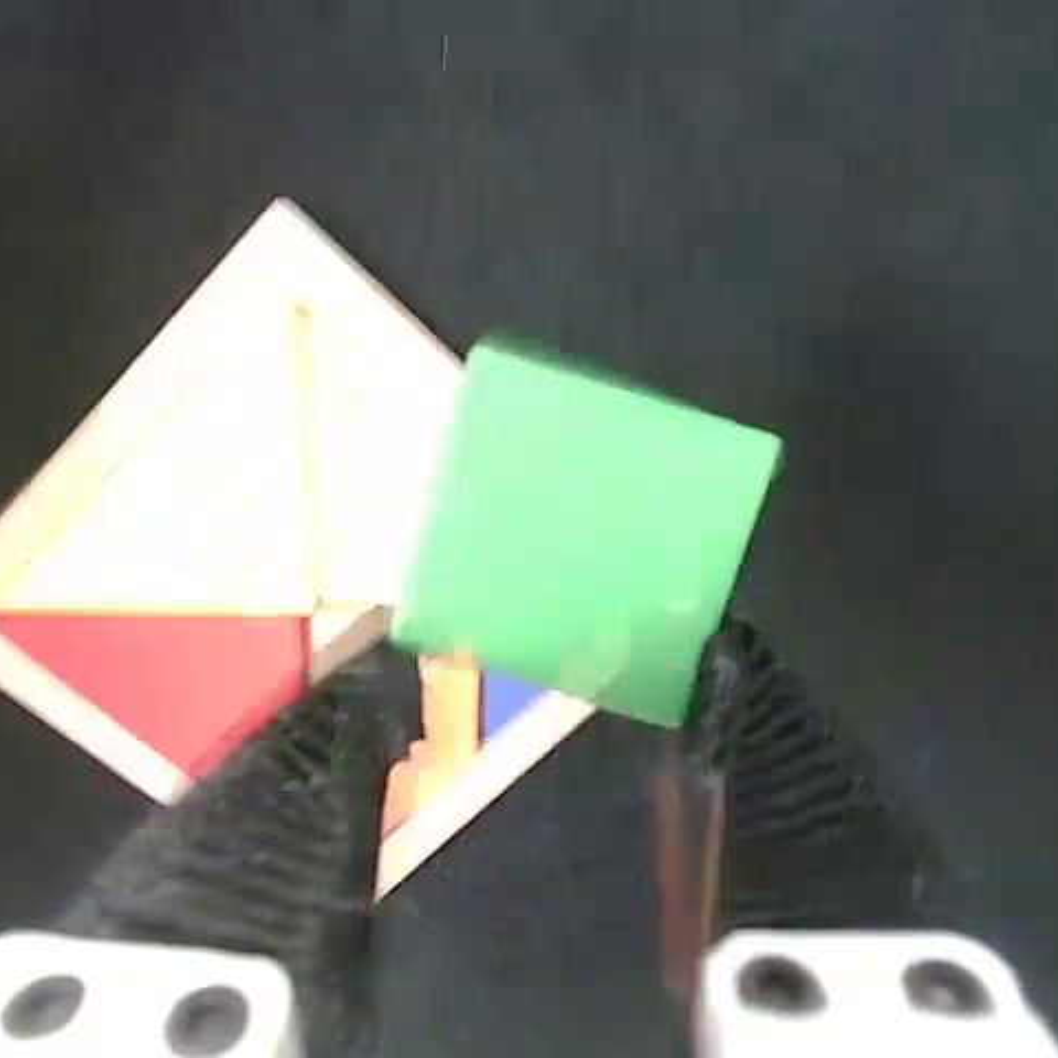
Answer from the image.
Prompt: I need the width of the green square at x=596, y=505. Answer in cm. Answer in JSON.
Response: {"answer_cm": 3.9}

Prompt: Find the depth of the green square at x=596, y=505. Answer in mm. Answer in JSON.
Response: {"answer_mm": 122}

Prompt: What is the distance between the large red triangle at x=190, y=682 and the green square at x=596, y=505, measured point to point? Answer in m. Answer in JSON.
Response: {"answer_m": 0.136}

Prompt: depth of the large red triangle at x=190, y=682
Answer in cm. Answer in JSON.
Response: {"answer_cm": 22.2}

